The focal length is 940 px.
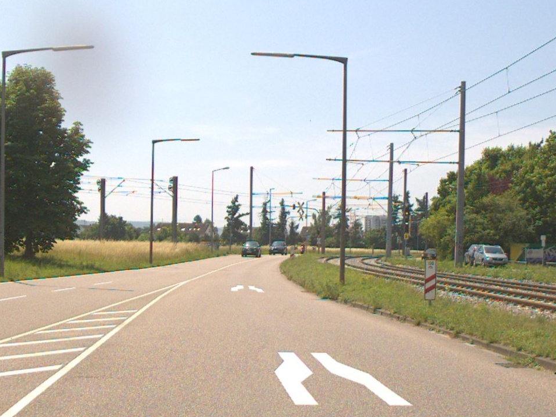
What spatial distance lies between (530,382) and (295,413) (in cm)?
412

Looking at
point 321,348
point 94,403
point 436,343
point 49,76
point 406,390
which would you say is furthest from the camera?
point 49,76

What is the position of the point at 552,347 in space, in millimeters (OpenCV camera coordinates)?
(4068, 1971, 13996)

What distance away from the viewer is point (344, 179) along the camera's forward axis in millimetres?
37168

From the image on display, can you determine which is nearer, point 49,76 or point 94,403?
point 94,403

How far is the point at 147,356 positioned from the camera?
13.8 meters

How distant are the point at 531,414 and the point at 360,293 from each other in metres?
21.8

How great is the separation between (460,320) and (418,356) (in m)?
4.82

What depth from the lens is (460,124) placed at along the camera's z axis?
53354 mm

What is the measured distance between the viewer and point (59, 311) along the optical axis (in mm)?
22430

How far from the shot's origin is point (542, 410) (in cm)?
956

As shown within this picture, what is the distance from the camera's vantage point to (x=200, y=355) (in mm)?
14014

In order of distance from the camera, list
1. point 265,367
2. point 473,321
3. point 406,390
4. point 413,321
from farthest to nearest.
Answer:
point 413,321
point 473,321
point 265,367
point 406,390

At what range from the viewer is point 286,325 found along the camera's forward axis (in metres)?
20.0

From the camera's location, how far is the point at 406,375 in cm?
1216

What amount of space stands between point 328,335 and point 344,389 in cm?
674

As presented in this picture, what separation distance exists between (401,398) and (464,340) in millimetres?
7375

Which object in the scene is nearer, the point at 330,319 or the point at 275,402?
the point at 275,402

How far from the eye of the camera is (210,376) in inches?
457

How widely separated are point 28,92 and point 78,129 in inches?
133

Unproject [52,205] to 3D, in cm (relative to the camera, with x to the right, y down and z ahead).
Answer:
(-1276, -16, 5307)

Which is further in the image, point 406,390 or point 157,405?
point 406,390

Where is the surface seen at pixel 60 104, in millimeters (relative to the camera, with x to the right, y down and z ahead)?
(-12426, -5664, 53757)
